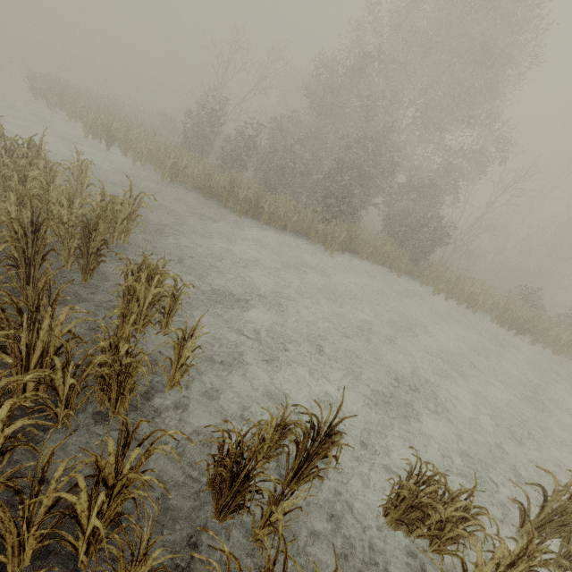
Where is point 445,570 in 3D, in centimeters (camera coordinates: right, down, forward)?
(230, 410, 412)

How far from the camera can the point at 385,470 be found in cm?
523

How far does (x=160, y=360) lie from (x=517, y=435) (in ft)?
31.7

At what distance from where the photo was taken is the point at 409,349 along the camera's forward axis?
33.3 feet

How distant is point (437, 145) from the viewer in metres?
22.4

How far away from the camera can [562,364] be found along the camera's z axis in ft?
53.1

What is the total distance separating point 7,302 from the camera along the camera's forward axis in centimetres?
306

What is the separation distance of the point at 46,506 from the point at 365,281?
14.5 metres

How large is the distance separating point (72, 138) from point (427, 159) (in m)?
24.2

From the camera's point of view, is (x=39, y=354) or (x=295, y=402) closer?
(x=39, y=354)

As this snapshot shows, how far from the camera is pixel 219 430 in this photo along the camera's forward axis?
10.8 ft

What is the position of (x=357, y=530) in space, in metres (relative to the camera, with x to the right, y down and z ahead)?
(1.02, 3.51, 4.11)

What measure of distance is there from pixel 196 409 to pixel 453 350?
35.8 feet

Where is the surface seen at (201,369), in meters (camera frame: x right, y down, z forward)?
(-1.63, 1.61, 5.52)

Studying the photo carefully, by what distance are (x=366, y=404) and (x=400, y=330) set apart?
18.3 ft

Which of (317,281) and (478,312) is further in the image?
(478,312)

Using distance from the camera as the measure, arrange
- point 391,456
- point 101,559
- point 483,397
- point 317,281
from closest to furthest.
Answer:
point 101,559 < point 391,456 < point 483,397 < point 317,281

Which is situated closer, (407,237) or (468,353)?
(468,353)

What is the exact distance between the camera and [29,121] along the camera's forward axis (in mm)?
16594

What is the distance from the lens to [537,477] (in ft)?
22.2

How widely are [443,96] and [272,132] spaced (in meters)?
14.0

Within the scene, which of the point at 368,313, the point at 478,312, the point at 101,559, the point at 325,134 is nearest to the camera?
the point at 101,559

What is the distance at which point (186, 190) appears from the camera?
16703mm
